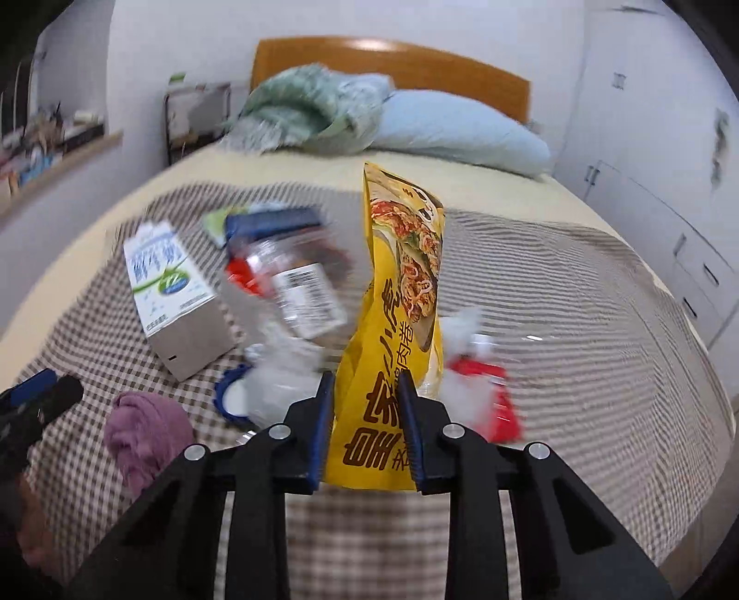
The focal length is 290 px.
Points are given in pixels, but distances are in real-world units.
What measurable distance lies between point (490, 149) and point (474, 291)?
0.893 metres

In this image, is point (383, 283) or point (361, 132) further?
point (361, 132)

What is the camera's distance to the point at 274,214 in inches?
13.64

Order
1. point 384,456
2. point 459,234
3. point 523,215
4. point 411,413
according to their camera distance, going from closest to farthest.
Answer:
1. point 411,413
2. point 384,456
3. point 459,234
4. point 523,215

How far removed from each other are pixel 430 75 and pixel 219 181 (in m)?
1.377

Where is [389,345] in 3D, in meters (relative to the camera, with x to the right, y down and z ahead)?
(0.009, 0.016, 0.123)

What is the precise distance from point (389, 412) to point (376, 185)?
0.121 meters

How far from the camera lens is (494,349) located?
308 mm

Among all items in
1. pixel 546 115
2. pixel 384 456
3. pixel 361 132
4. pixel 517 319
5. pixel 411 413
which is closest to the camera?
pixel 411 413

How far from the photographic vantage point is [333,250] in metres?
0.338

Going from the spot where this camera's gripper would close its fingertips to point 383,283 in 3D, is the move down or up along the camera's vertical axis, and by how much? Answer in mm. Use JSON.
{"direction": "up", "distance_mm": 47}

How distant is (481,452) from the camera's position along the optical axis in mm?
67

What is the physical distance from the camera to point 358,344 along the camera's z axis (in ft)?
0.371

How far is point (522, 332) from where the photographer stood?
1.099 feet

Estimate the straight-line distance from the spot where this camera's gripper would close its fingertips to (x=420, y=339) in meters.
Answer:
0.038

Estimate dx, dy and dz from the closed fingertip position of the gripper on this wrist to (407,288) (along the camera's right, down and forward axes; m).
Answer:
(0.019, -0.046, 0.013)

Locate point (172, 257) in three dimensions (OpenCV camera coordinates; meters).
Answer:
(-0.205, -0.052, 0.245)

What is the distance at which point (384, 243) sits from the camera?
136 millimetres

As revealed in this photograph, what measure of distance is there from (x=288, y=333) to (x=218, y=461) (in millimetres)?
162

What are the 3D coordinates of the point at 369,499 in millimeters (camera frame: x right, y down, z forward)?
(1, 142, 177)

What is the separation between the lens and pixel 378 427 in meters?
0.113

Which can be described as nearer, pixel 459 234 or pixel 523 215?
pixel 459 234

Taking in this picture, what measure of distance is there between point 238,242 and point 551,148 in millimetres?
2188

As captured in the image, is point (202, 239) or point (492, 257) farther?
point (492, 257)

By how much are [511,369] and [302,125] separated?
34.90 inches

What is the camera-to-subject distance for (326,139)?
78.8 cm

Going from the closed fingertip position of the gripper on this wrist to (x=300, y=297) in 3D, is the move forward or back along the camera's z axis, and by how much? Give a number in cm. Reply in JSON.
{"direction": "forward", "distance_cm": 10.3}
